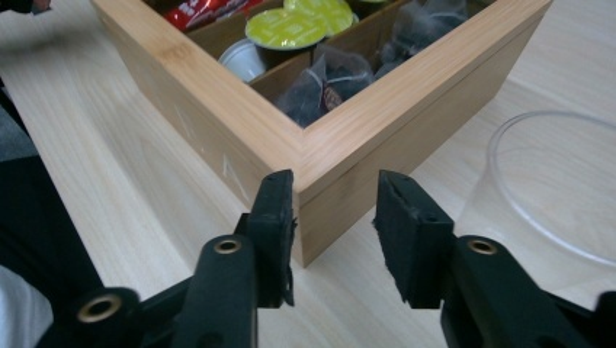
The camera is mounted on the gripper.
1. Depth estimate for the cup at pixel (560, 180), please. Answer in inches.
Estimated at 6.0 inches.
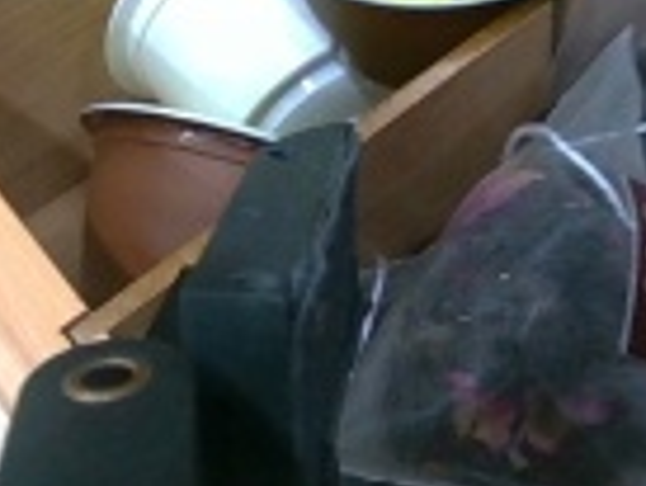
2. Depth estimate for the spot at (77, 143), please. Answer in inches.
Estimated at 7.5 inches.
